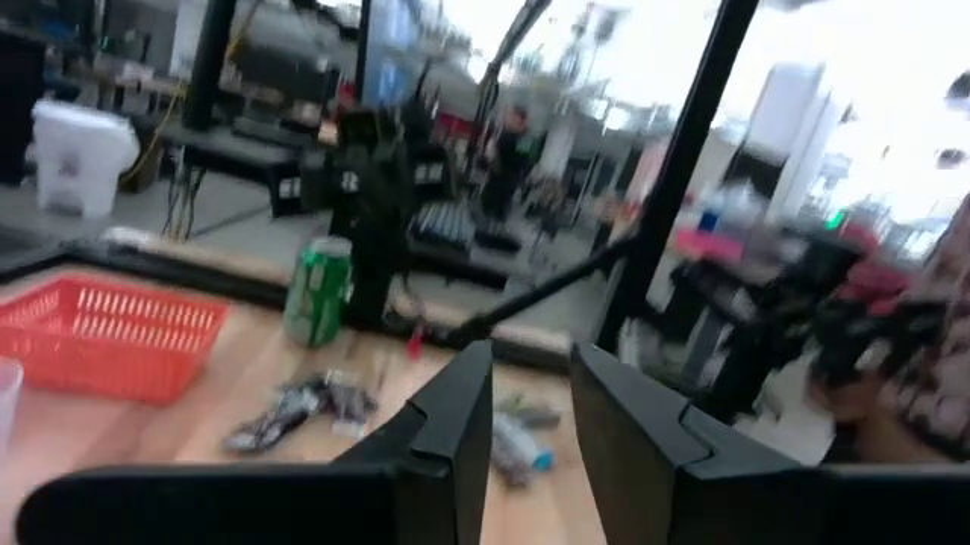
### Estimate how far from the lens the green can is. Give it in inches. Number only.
22

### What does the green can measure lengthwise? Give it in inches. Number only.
5

